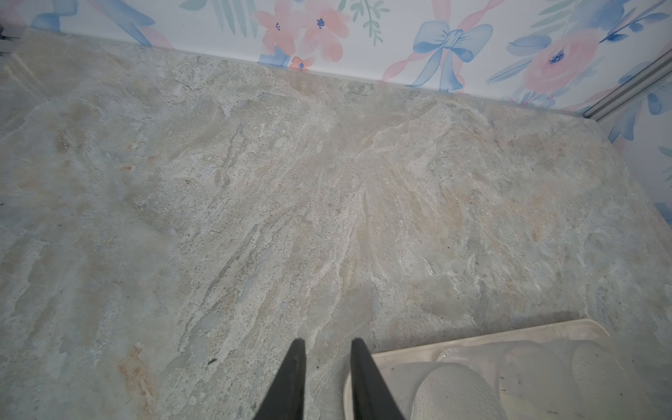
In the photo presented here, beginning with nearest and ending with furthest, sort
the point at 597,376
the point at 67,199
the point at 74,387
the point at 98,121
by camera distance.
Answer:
the point at 74,387
the point at 597,376
the point at 67,199
the point at 98,121

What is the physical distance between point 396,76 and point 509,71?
0.251 metres

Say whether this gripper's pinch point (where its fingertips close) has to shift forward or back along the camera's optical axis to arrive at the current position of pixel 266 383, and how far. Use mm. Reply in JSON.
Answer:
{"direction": "forward", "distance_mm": 126}

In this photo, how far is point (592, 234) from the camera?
1.368 ft

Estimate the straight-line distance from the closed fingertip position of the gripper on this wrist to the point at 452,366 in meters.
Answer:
0.123

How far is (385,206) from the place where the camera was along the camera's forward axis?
33.4 centimetres

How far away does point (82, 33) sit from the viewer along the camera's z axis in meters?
0.344

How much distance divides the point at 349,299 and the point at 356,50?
15.55 inches

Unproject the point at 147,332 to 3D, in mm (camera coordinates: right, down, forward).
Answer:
(-167, 100, 215)

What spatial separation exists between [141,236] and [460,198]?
1.396 feet

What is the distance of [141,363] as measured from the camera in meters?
0.205

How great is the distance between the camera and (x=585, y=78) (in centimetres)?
53.8

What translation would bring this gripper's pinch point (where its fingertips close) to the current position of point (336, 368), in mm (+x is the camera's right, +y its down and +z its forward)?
(6, 94, 144)

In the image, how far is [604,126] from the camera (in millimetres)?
613

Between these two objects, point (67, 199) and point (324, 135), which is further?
point (324, 135)

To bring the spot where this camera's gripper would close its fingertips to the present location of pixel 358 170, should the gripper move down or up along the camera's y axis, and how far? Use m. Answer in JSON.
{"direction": "up", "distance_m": 0.111}

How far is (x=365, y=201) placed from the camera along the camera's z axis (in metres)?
0.329

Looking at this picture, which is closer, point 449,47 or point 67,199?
point 67,199

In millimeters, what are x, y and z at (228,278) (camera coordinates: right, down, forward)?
(-108, 63, 249)

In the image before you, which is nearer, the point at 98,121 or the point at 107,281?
the point at 107,281

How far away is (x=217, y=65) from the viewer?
365 mm

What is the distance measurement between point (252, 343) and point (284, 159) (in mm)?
213

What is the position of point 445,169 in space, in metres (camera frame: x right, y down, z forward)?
(0.192, -0.071, 0.395)

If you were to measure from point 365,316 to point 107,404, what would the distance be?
9.26 inches

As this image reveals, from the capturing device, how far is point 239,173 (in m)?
0.302

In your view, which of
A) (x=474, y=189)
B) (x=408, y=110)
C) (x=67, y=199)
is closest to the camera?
(x=67, y=199)

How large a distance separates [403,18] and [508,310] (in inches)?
17.46
